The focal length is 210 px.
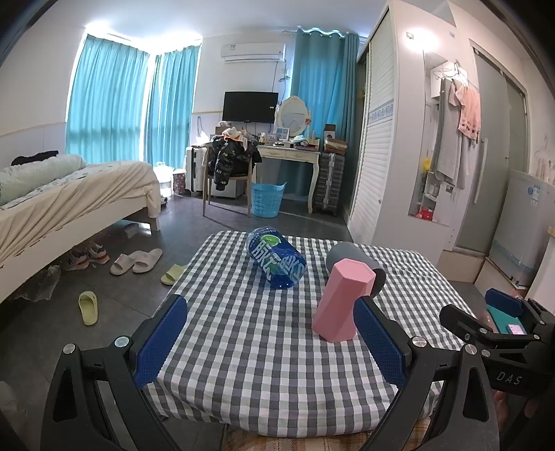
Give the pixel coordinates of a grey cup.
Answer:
(354, 255)

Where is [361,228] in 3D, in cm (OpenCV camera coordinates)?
(72.8, -7.4, 159.3)

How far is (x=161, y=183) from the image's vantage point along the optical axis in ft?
8.334

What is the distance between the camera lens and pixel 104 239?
1394 millimetres

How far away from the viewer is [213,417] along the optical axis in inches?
6.16

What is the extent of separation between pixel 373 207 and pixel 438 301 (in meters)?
1.152

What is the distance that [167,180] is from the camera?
2600 millimetres

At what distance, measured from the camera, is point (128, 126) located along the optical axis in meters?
2.500

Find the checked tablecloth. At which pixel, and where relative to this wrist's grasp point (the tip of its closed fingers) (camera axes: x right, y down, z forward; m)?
(243, 312), offset (-0.037, 0.070, 0.156)

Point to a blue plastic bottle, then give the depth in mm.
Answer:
[276, 258], 317 mm

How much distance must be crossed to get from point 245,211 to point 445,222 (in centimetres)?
190.4

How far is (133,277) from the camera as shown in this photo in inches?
42.14

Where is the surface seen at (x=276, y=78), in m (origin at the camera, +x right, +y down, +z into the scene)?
(0.090, -2.115, 2.252)

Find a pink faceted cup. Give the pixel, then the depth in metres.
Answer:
(342,302), 0.229 metres

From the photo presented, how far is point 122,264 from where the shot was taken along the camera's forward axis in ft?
3.578

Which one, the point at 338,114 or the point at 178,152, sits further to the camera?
the point at 178,152

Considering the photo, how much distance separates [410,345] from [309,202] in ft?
7.962

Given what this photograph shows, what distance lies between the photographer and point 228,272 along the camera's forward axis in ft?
1.217

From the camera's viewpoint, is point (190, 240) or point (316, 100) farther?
point (316, 100)

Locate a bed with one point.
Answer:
[69,198]

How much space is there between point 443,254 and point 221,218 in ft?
6.569

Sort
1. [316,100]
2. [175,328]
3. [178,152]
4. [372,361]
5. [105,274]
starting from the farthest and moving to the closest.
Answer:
[178,152] > [316,100] > [105,274] > [372,361] > [175,328]
